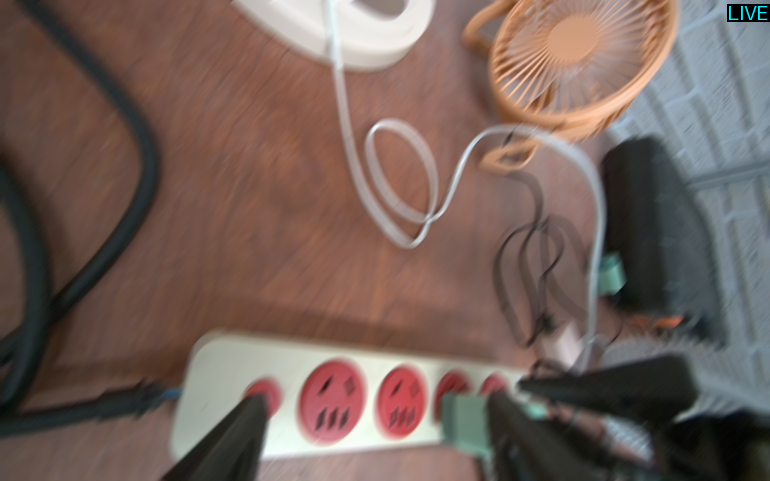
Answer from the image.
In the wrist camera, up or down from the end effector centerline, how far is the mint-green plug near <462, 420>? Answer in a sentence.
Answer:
In the wrist camera image, the vertical offset of the mint-green plug near <462, 420> from the gripper's pointing line is 74 mm down.
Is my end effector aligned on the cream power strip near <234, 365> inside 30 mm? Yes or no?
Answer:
no
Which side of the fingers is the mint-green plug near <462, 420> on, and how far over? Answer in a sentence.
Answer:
To be in line with the mint-green plug near <462, 420>, the fingertips should slide 50 mm to the right.
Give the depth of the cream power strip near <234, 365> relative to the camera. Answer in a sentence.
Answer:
From the lens, the cream power strip near <234, 365> is about 113 mm away.
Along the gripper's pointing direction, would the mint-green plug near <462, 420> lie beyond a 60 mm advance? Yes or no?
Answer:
no
